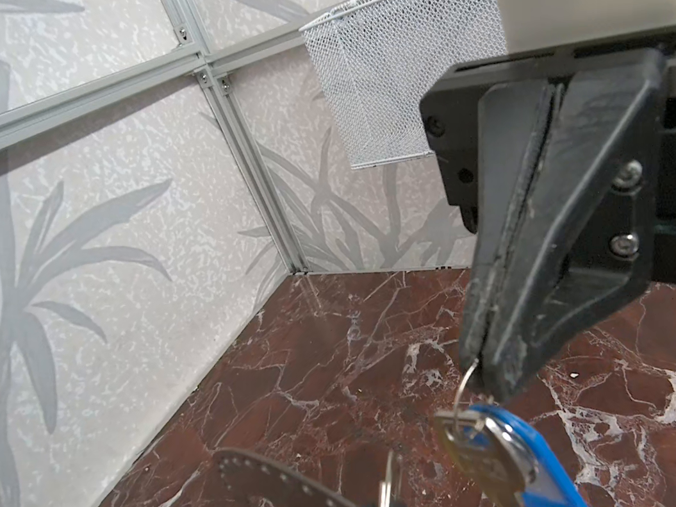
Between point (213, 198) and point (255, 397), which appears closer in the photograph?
point (255, 397)

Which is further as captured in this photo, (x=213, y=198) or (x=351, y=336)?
(x=213, y=198)

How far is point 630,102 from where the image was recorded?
0.097 meters

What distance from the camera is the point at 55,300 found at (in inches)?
22.57

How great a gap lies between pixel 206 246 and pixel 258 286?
132mm

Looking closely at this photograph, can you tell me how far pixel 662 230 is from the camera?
4.78 inches

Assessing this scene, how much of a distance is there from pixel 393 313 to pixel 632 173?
0.547 metres

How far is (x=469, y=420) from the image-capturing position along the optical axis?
9.7 cm

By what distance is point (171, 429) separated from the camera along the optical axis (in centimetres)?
61.3

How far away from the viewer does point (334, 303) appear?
2.368ft

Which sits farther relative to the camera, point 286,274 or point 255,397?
point 286,274

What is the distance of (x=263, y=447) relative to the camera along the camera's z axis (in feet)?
1.705

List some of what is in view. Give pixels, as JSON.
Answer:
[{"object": "blue-tagged key", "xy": [501, 482]}]

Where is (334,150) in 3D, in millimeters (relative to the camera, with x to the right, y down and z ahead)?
(-3, -163, 760)

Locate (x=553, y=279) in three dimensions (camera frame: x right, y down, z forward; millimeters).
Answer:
(50, 6, 95)

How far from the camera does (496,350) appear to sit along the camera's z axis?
0.087 metres

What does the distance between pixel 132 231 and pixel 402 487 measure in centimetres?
50.2

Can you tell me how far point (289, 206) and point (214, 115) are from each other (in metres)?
0.197
